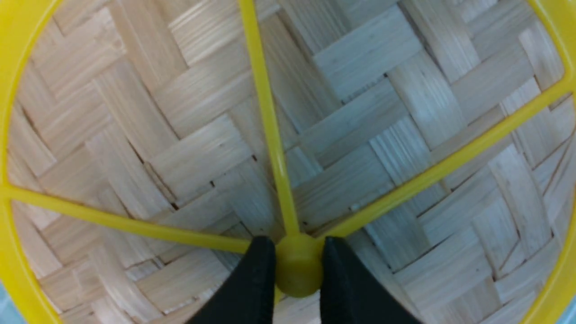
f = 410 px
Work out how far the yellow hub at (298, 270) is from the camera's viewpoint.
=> approximately 11.7 centimetres
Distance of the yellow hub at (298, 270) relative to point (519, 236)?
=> approximately 8.0 centimetres
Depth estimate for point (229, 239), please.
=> approximately 13.5 centimetres
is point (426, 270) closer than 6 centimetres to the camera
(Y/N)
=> N
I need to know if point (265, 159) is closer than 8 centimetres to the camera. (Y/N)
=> N
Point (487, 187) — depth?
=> approximately 13.4 centimetres
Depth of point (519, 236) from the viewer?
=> approximately 14.0 centimetres
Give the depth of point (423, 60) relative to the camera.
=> approximately 12.4 centimetres
